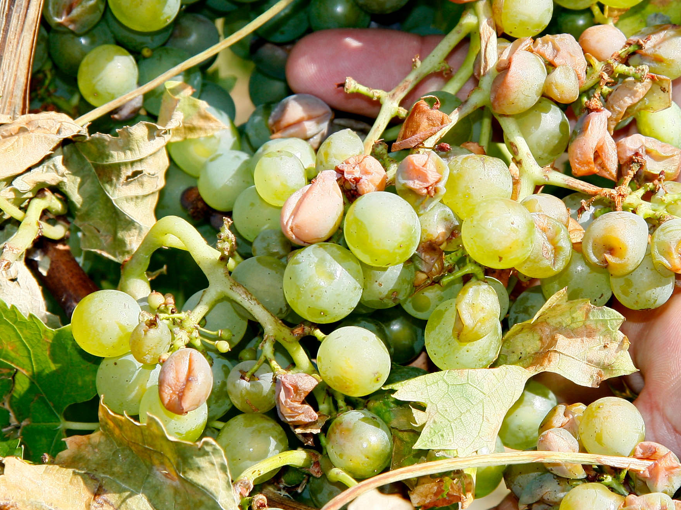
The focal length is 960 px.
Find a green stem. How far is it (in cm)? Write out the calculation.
Pixel: (417, 74)
Edge pixels: (365, 148), (471, 11)
Size in pixels = √((471 − 365)² + (148 − 11)²) = 173 px
Real size ≈ 3.8 cm
Depth = focal length × real size ÷ size in pixels = 960 × 3.8 ÷ 173 = 21.1 cm
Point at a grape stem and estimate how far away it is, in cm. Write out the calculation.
Pixel: (215, 278)
Edge pixels: (145, 238), (312, 366)
Size in pixels = √((312 − 145)² + (366 − 238)²) = 210 px
Real size ≈ 4.1 cm
Depth = focal length × real size ÷ size in pixels = 960 × 4.1 ÷ 210 = 18.7 cm
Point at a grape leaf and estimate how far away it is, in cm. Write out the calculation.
Pixel: (570, 342)
Edge pixels: (503, 337), (627, 346)
Size in pixels = √((627 − 503)² + (346 − 337)²) = 124 px
Real size ≈ 2.5 cm
Depth = focal length × real size ÷ size in pixels = 960 × 2.5 ÷ 124 = 19.4 cm
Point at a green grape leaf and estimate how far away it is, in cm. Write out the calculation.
Pixel: (464, 404)
Edge pixels: (394, 397), (533, 375)
Size in pixels = √((533 − 394)² + (397 − 375)²) = 141 px
Real size ≈ 2.7 cm
Depth = focal length × real size ÷ size in pixels = 960 × 2.7 ÷ 141 = 18.4 cm
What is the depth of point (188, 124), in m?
0.22
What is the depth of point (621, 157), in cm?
20.6
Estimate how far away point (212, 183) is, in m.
0.21
